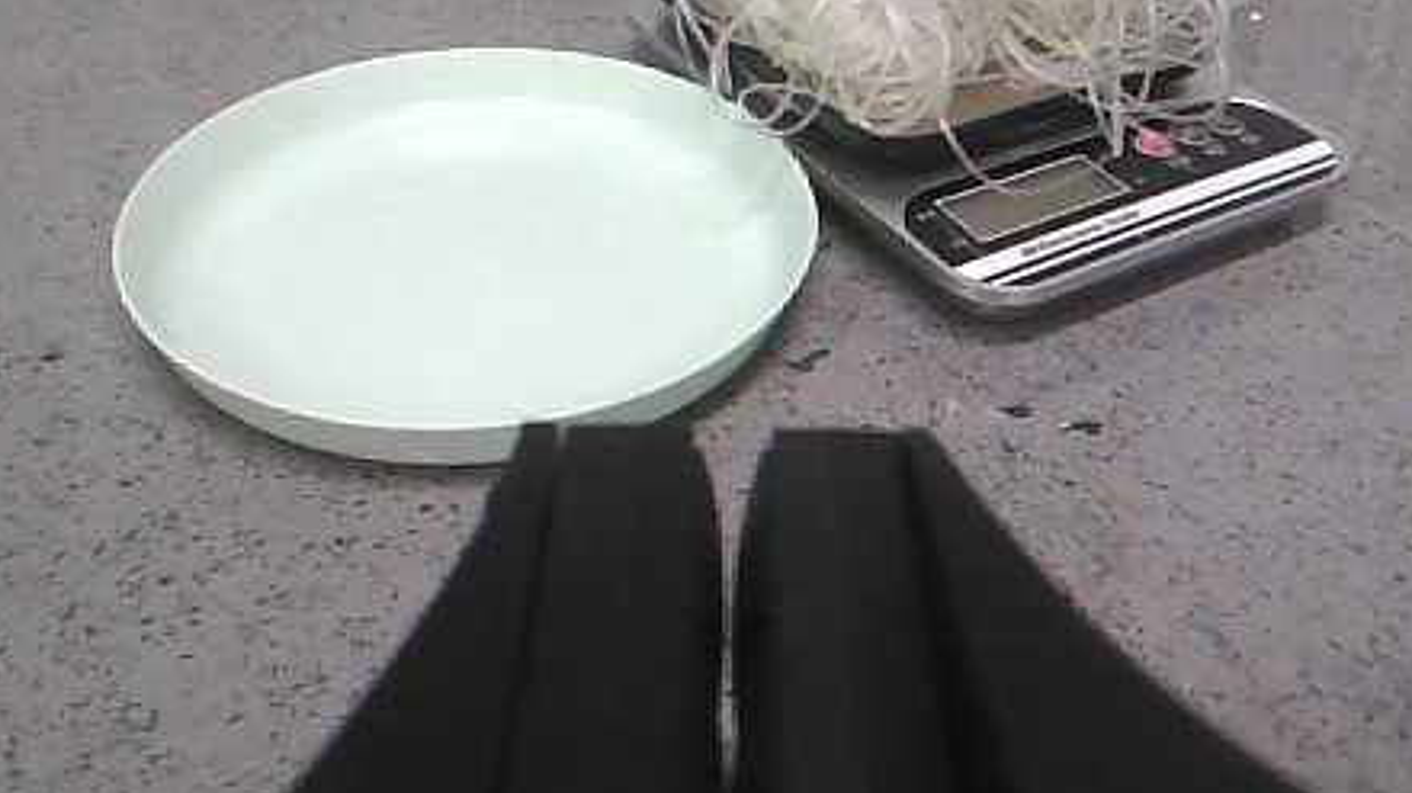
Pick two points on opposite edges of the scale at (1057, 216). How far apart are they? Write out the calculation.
Physical size ≈ 13.7 cm
Edge pixels: (829, 200), (1310, 200)
Apparent size = 1310 − 829 = 481 px
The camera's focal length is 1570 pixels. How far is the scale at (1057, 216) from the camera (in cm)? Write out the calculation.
Distance = focal length × physical size ÷ apparent size = 1570 × 13.7 ÷ 481 = 44.7 cm
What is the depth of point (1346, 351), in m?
0.41
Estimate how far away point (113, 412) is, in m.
0.38
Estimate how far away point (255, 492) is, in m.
0.35
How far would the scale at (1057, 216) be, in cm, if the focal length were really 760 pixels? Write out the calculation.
Distance = focal length × physical size ÷ apparent size = 760 × 13.7 ÷ 481 = 21.6 cm
